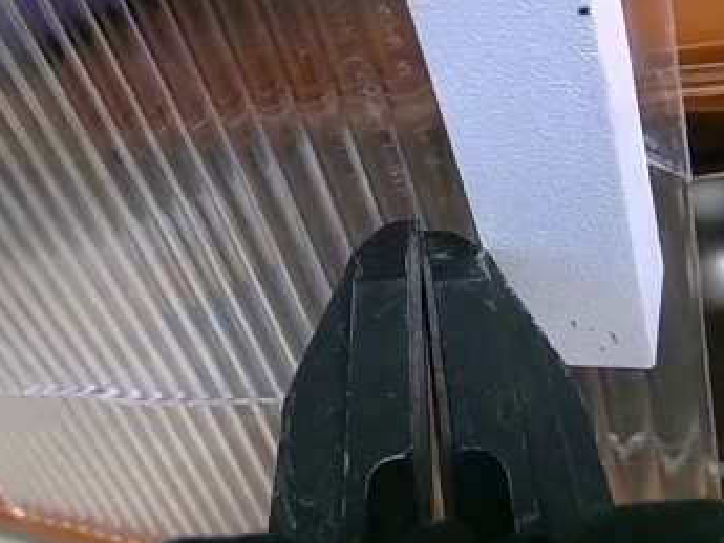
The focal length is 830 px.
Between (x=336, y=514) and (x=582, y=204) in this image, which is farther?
(x=582, y=204)

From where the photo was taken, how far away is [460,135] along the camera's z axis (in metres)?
0.096

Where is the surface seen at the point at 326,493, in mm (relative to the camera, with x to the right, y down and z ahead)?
(-3, 18, 69)

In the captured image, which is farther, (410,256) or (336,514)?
(410,256)

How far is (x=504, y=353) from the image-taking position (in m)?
0.083

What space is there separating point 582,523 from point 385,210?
0.330ft

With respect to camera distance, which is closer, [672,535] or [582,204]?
[672,535]

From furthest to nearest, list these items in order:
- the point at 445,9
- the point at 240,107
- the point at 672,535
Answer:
the point at 240,107 → the point at 445,9 → the point at 672,535

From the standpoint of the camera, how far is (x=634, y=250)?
98 mm

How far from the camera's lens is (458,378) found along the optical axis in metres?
0.079

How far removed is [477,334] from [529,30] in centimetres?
3.2

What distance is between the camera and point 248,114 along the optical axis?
160mm

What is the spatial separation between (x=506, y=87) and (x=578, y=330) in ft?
0.116

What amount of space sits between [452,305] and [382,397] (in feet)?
0.063

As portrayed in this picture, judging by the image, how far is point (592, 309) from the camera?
0.344 feet

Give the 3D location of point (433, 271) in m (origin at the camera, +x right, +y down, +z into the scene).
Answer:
(0.009, 0.000, 0.103)

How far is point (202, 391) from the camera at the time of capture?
239 mm

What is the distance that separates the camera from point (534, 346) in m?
0.086

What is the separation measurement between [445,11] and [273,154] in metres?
0.081

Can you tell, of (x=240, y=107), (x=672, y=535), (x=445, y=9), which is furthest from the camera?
(x=240, y=107)

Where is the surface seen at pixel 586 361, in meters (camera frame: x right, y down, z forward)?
(0.030, 0.012, 0.113)

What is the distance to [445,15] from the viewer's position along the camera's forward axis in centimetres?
8.9

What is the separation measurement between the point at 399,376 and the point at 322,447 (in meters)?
0.011
